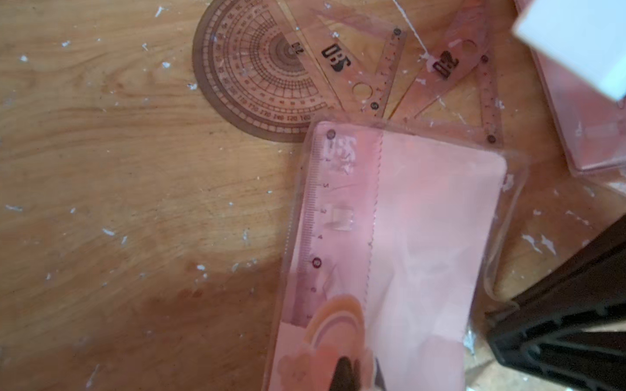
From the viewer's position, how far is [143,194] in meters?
0.144

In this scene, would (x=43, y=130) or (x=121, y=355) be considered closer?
(x=121, y=355)

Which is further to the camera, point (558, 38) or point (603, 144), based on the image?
point (603, 144)

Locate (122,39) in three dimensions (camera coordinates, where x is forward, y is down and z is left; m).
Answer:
(0.166, -0.073, 0.094)

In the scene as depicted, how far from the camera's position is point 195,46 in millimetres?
165

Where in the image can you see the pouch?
(426, 233)

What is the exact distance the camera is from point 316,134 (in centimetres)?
14.7

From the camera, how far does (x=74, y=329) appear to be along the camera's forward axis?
0.129 metres

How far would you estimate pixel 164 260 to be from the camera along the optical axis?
0.135m

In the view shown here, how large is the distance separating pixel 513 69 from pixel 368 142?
0.104m

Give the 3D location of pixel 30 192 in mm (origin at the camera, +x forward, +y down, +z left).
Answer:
(145, -1, 119)

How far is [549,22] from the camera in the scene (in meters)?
0.081

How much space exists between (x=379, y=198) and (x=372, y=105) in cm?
5.0

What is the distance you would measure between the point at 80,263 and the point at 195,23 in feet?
0.397

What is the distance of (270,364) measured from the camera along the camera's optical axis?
0.122m

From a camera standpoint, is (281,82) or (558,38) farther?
(281,82)

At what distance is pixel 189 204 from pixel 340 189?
0.225 ft

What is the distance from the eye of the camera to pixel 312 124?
152mm
